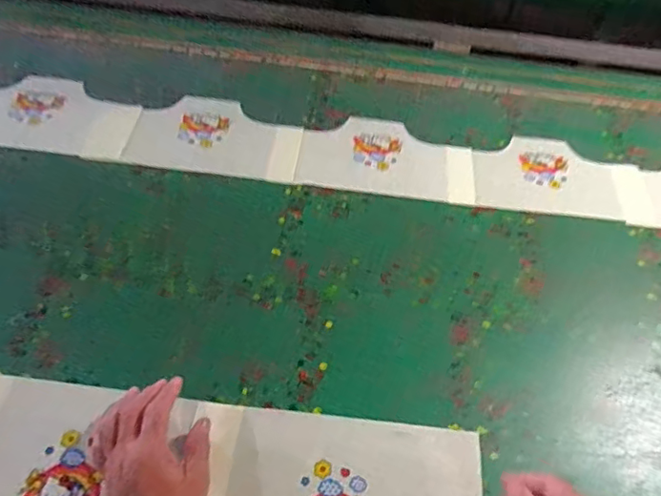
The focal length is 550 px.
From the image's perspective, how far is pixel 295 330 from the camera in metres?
0.699

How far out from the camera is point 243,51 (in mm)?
1026

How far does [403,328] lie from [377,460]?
167mm

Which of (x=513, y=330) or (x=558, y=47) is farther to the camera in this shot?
(x=558, y=47)

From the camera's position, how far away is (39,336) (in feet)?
2.252

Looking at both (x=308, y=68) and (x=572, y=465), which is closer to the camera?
(x=572, y=465)

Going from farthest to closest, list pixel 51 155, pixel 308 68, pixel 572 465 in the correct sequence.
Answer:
1. pixel 308 68
2. pixel 51 155
3. pixel 572 465

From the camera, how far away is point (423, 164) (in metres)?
0.876

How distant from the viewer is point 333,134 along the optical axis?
0.898m

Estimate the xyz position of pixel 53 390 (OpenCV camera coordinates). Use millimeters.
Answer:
(-310, 160, 635)

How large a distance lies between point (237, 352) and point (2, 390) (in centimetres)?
25.2

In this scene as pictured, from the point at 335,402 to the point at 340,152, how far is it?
0.406 m

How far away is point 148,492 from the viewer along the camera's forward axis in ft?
1.726

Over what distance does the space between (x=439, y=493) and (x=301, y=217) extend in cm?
40.5

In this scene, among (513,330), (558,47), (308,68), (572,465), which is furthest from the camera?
(558,47)

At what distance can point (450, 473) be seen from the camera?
599 mm

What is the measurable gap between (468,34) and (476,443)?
32.52 inches

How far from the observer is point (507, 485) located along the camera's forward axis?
1.803ft

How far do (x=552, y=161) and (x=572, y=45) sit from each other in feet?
1.374

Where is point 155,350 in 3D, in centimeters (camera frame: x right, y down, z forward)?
(-20.8, 12.2, 66.9)

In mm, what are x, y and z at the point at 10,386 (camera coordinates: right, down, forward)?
(-350, 152, 623)

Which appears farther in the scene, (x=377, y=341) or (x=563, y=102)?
(x=563, y=102)

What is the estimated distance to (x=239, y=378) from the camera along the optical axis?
2.166 ft
